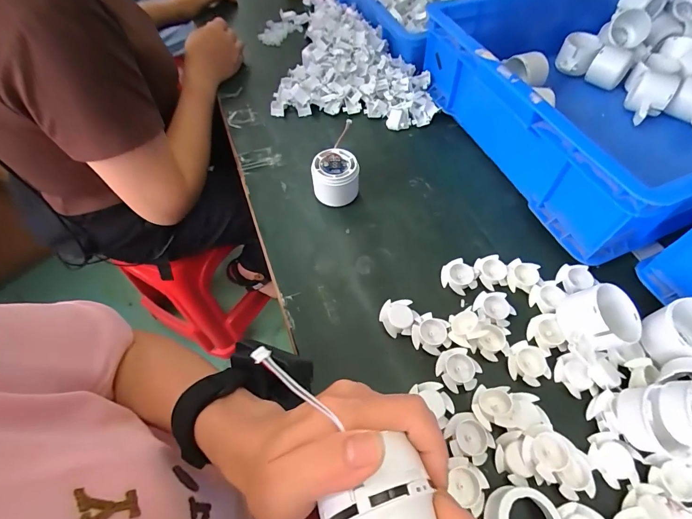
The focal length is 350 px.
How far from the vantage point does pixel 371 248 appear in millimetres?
425

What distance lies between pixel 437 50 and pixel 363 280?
0.386 meters

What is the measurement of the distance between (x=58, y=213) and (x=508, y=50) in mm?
794

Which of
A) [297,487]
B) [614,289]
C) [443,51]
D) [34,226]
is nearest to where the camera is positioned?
[297,487]

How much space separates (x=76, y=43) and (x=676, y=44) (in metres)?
0.837

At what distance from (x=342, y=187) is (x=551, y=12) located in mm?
498

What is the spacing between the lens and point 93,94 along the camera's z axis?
401 millimetres

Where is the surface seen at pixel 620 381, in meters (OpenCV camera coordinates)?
(0.257, 0.114, 0.322)

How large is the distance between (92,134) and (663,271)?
0.657 meters

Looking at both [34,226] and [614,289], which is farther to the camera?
[34,226]

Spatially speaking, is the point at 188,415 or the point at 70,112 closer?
the point at 188,415

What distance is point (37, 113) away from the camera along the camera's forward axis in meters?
0.395

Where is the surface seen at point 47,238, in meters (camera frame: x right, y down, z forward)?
(-0.526, -0.037, 0.647)

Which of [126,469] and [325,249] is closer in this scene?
[126,469]

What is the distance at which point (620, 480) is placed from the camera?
0.949 feet

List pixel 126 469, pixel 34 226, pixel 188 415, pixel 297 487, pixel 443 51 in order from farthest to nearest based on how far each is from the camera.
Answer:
pixel 34 226, pixel 443 51, pixel 188 415, pixel 126 469, pixel 297 487

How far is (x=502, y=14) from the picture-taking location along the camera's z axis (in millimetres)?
525

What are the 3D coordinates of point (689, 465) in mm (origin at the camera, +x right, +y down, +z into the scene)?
(279, 167, 278)

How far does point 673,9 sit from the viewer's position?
58.9 centimetres

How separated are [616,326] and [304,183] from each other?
0.395 metres

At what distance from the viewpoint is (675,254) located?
35.0cm

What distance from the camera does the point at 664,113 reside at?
1.676ft

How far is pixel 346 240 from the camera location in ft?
1.419
